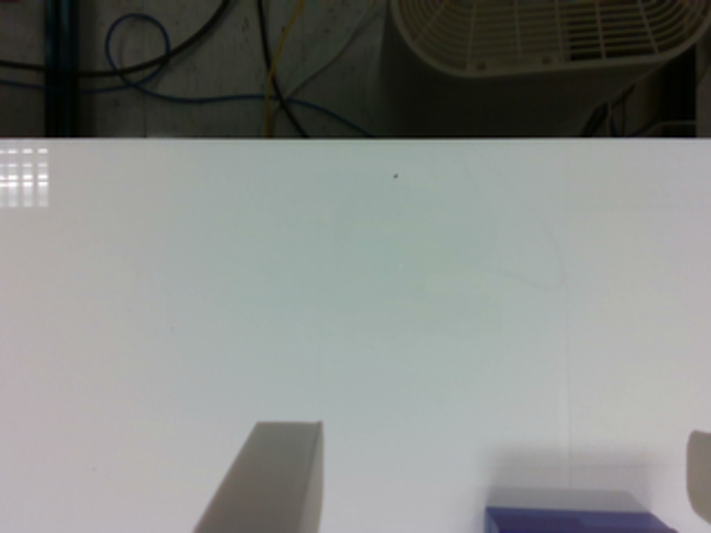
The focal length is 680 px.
the spot at [601, 272] observed depth (inches) = 13.0
distance from camera to the spot at [645, 345] (inches) = 13.0
the spot at [98, 434] depth (inches) = 13.0
